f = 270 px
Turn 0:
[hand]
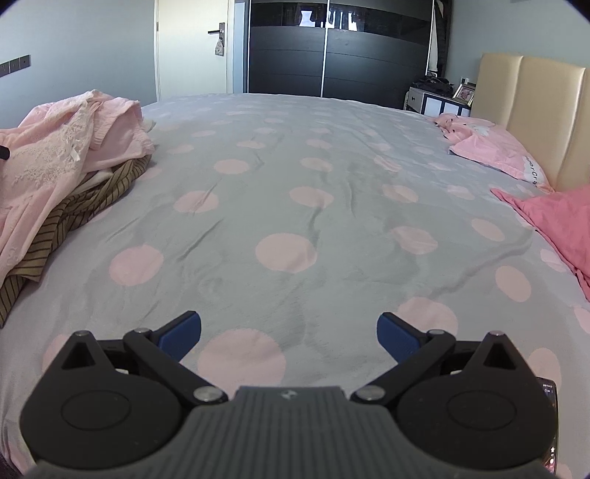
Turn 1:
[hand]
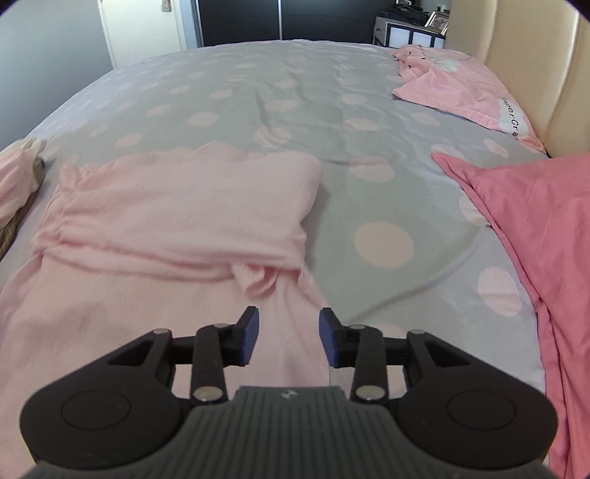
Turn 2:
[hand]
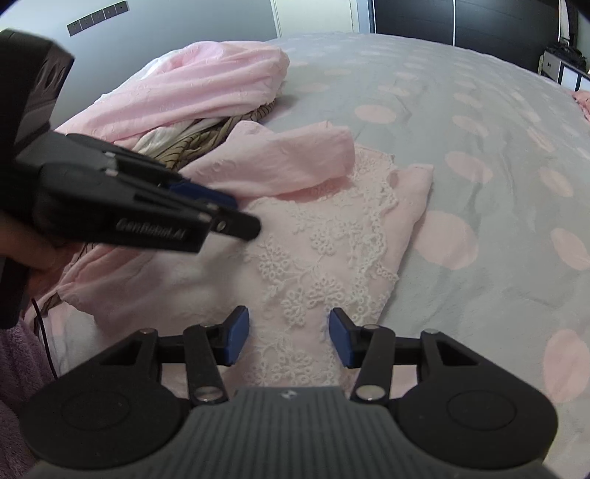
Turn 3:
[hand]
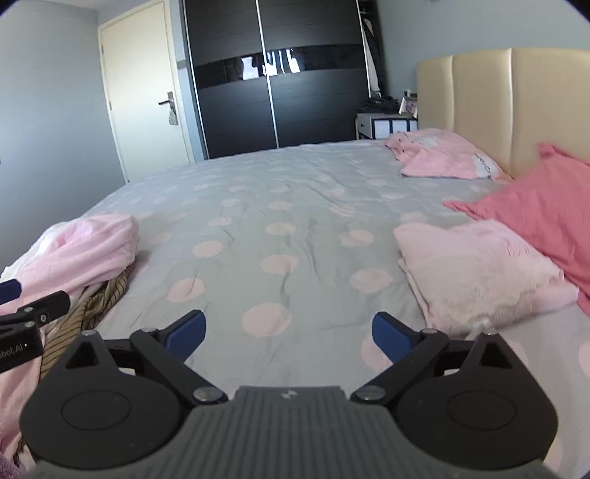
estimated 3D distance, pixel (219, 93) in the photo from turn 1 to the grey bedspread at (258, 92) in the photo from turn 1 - 10.7 cm.
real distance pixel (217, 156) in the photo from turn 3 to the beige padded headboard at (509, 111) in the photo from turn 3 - 234.1 cm.
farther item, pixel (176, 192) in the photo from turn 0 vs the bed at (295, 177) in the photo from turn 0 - The bed at (295, 177) in the photo from turn 0.
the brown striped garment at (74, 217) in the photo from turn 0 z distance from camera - 31.9 cm.
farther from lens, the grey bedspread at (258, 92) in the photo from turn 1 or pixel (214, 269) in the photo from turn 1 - The grey bedspread at (258, 92) in the photo from turn 1.
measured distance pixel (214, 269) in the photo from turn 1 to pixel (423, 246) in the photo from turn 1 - 23.8 cm.
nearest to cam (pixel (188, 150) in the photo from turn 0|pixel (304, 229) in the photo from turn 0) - Pixel (304, 229) in the photo from turn 0.
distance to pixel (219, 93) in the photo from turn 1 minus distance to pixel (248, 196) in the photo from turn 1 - 32.2 cm.
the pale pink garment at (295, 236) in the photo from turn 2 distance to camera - 18.9 cm.
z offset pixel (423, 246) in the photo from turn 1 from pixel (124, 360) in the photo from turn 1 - 23.6 cm.
